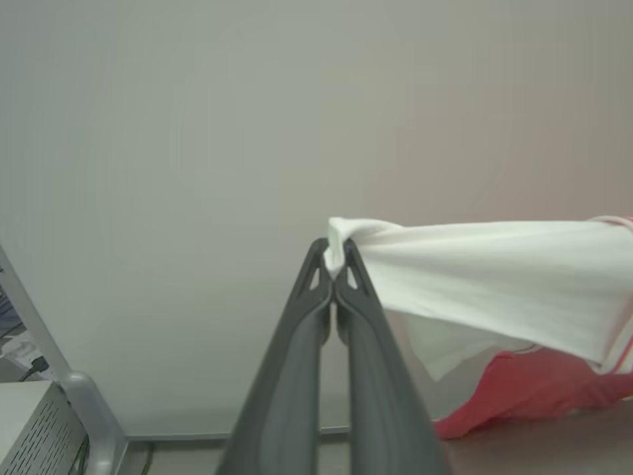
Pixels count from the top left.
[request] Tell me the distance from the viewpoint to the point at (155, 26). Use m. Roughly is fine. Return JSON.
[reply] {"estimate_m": 0.25}
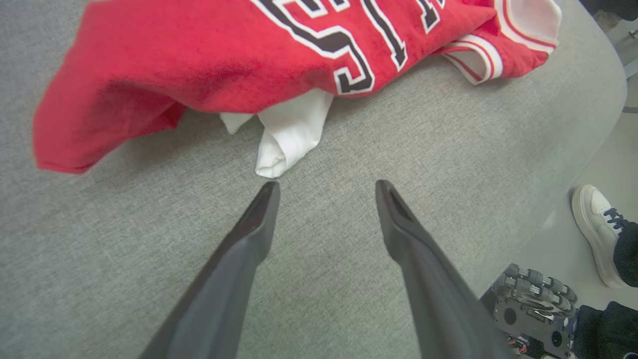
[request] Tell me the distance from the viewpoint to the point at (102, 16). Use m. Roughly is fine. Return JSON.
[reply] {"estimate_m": 0.07}
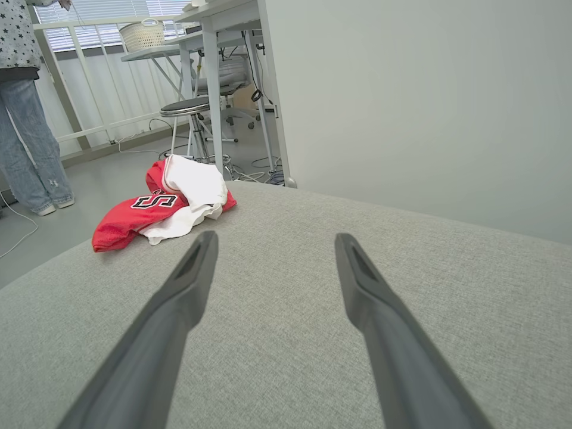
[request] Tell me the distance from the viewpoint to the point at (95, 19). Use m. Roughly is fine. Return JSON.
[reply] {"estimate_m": 2.47}
